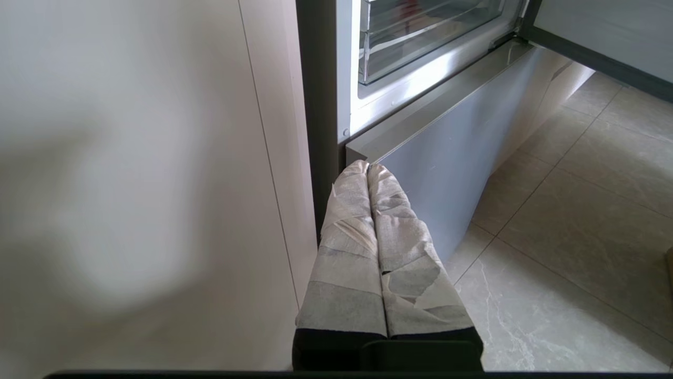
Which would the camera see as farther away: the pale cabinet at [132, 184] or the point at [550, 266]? The point at [550, 266]
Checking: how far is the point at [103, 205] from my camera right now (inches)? Approximately 11.6 in
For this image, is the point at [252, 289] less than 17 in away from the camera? No
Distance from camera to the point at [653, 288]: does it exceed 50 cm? Yes
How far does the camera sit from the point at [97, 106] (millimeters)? Approximately 254 mm
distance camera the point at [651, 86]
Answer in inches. Approximately 25.1 in
